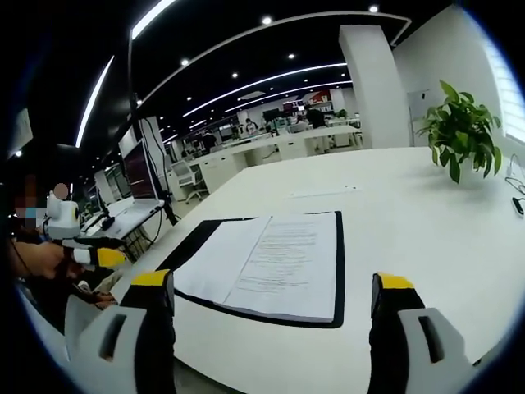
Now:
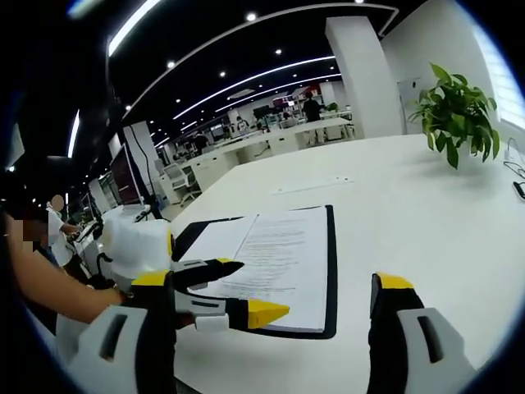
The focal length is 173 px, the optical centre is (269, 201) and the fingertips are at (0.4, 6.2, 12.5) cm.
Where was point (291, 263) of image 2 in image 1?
[304, 262]
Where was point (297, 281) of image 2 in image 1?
[309, 277]
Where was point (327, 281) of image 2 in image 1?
[336, 279]
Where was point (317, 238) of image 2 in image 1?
[327, 240]
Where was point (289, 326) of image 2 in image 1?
[300, 316]
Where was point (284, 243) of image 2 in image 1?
[296, 243]
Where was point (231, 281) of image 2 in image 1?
[247, 276]
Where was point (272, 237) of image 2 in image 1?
[286, 238]
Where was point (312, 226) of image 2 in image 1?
[322, 229]
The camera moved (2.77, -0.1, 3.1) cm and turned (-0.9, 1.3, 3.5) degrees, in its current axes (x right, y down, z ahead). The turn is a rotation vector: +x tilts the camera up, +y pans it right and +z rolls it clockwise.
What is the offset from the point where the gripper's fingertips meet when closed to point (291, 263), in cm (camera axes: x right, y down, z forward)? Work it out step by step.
In image 1: (304, 262)
Lens distortion: too large to triangulate
Depth by eye ~ 28.3 cm
Right of the camera ~ 3.8 cm
Down from the camera ~ 10.8 cm
From the fingertips = (right, down, depth) - fingertips = (3.8, 10.8, 28.3) - (0.4, 6.2, 12.5) = (3.4, 4.6, 15.8) cm
Is that point where the fingertips would close? no
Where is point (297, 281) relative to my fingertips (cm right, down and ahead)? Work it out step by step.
In image 1: (309, 277)
Lens distortion: too large to triangulate
Depth by eye ~ 24.6 cm
Right of the camera ~ 4.4 cm
Down from the camera ~ 12.4 cm
From the fingertips = (right, down, depth) - fingertips = (4.4, 12.4, 24.6) - (0.4, 6.2, 12.5) = (4.0, 6.2, 12.1) cm
Is that point where the fingertips would close? no
